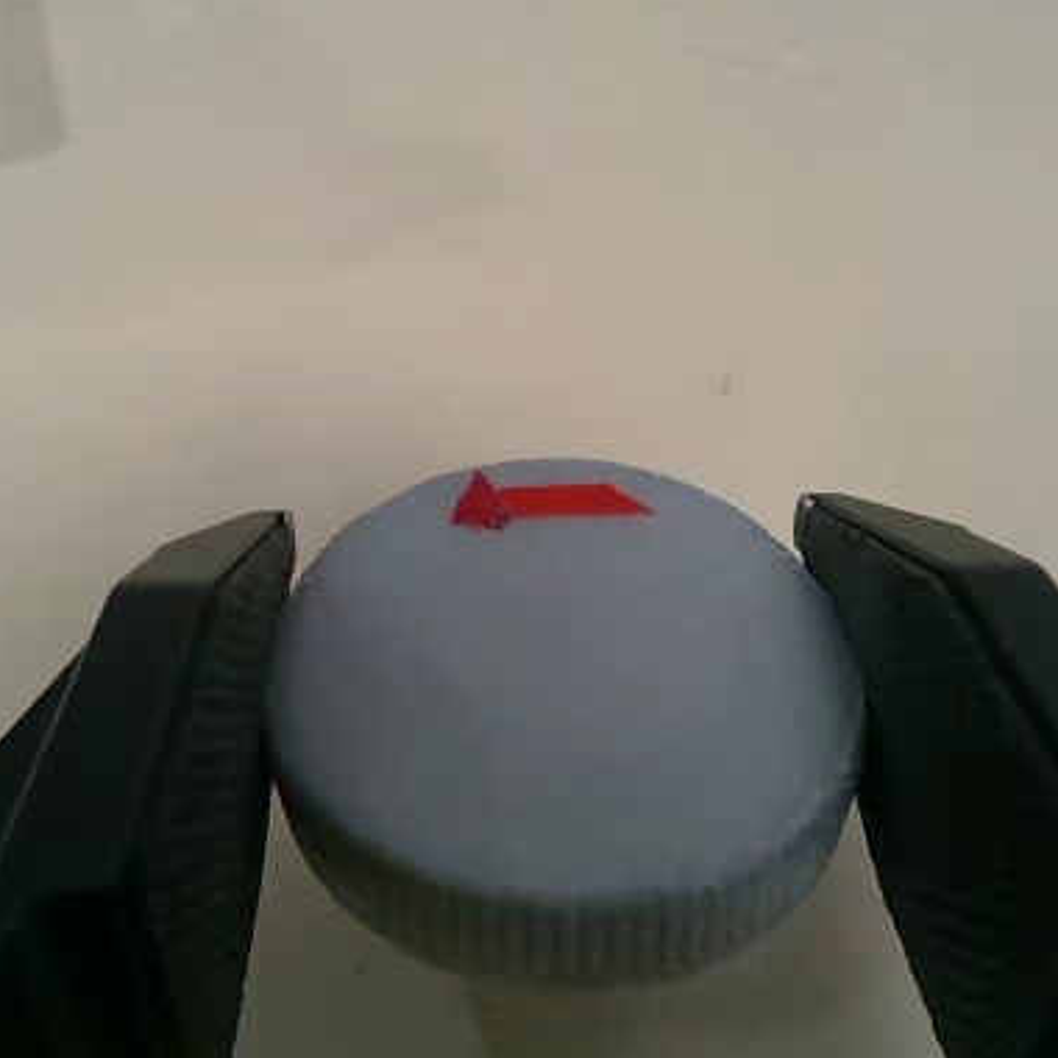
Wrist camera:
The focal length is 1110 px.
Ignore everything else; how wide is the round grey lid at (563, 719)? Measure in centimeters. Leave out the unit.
4
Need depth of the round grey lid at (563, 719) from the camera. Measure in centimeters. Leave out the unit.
8
